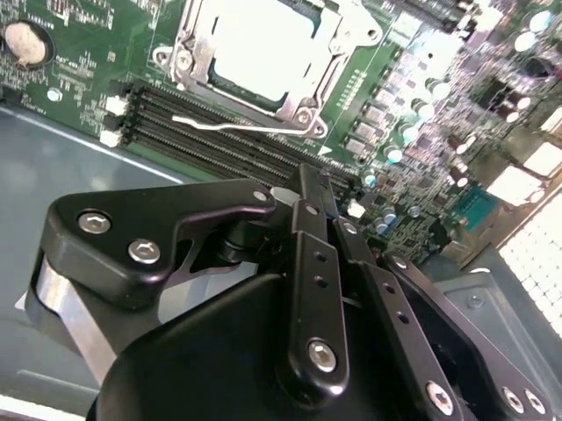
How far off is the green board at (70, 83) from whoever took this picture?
The camera's distance to the green board at (70, 83) comes out to 19.4 cm.
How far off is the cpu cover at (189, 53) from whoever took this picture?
The camera's distance to the cpu cover at (189, 53) comes out to 17.6 cm.
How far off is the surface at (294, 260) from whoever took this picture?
The camera's distance to the surface at (294, 260) comes out to 8.8 cm.
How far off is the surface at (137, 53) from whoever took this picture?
The camera's distance to the surface at (137, 53) comes out to 18.3 cm.
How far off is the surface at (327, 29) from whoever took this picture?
The camera's distance to the surface at (327, 29) comes out to 16.6 cm.
